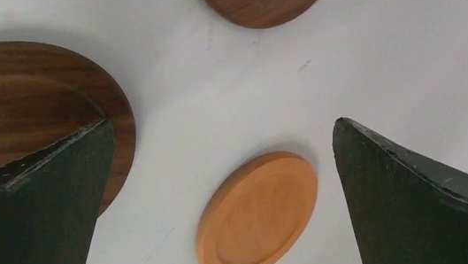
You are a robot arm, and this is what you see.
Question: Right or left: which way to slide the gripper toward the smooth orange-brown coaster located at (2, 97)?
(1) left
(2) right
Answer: 1

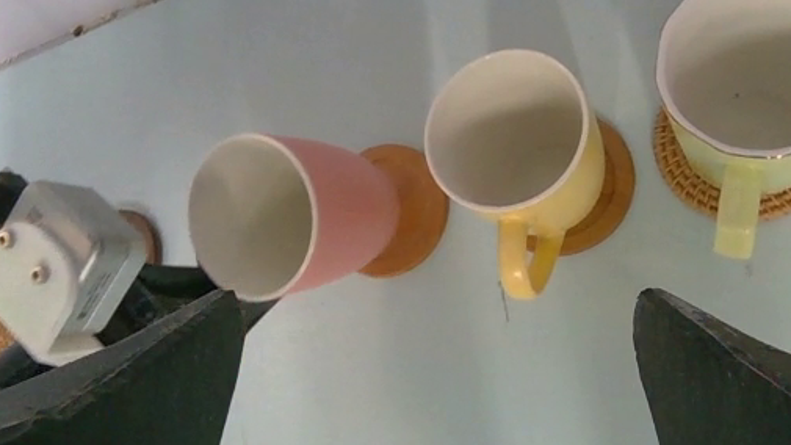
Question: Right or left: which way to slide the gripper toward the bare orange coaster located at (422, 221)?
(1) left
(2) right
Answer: 1

